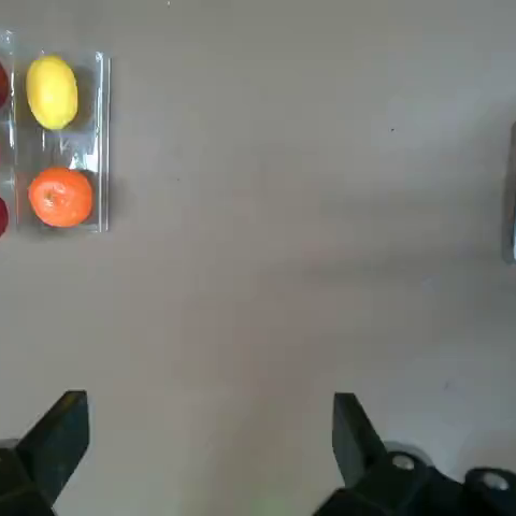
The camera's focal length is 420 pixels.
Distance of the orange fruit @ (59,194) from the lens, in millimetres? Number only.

494

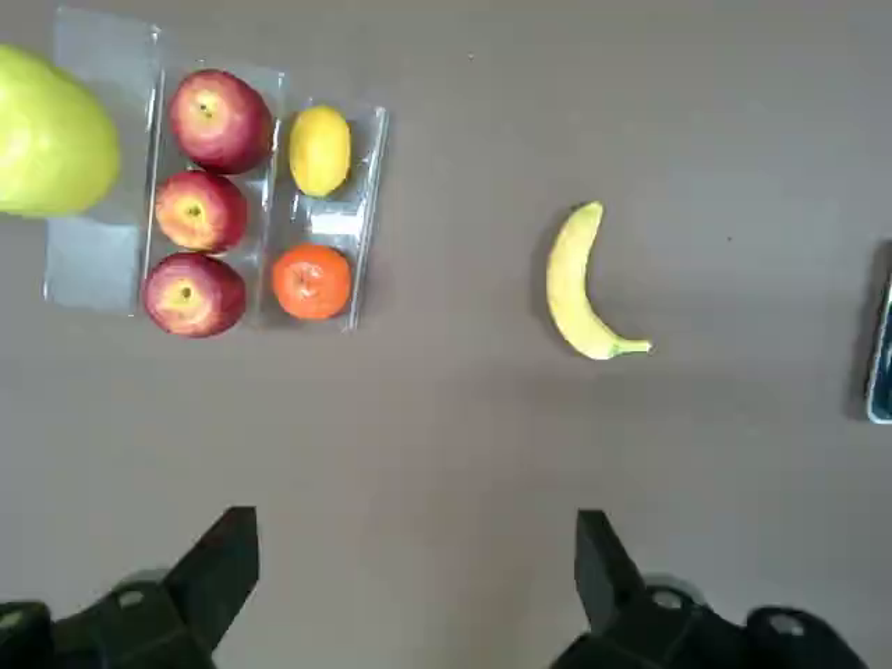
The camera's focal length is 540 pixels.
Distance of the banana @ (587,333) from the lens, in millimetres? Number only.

565

